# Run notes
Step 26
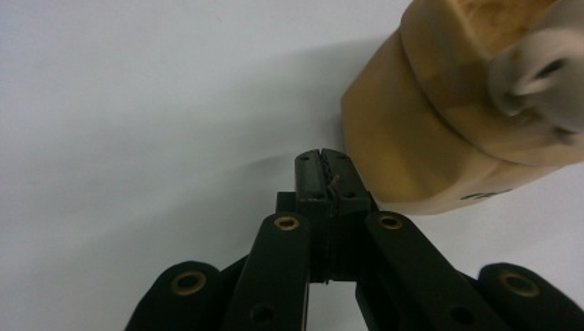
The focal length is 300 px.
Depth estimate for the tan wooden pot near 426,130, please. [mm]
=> 91
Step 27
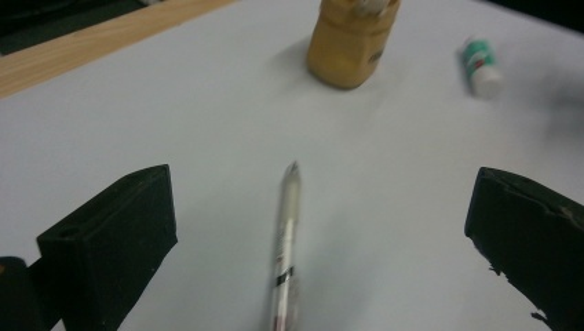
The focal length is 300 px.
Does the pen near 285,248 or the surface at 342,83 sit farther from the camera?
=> surface at 342,83
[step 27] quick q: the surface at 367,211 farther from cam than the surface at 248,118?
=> No.
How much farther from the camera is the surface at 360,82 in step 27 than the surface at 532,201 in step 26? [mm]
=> 159
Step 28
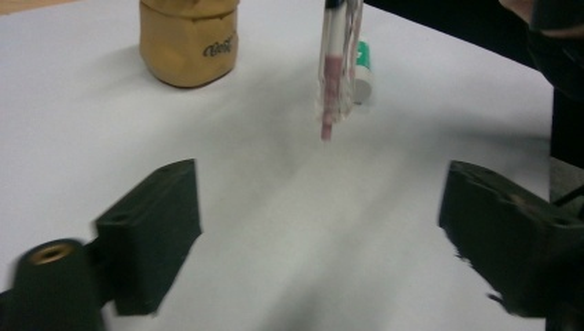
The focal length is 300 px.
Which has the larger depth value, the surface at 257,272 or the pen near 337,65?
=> surface at 257,272
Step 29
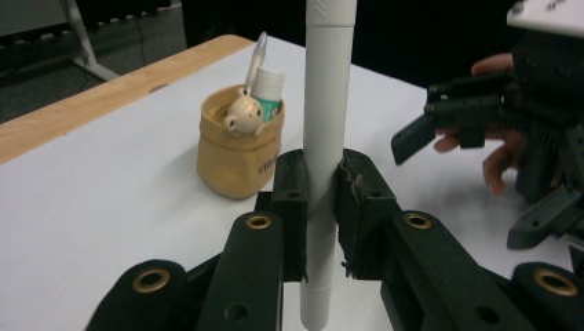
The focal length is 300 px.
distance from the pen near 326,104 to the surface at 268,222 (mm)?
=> 40
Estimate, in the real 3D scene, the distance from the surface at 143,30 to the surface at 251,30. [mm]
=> 1211
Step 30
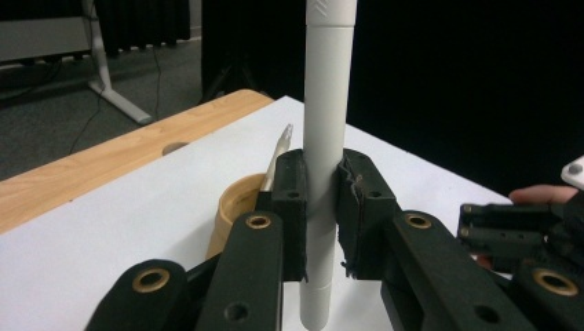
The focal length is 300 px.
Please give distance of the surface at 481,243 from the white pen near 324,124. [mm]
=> 182
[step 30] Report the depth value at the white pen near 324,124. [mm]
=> 92
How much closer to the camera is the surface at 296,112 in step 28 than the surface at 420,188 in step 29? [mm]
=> 66
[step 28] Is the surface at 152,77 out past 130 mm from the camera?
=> Yes.
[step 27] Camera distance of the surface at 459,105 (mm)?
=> 309
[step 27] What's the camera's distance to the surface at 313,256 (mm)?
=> 193
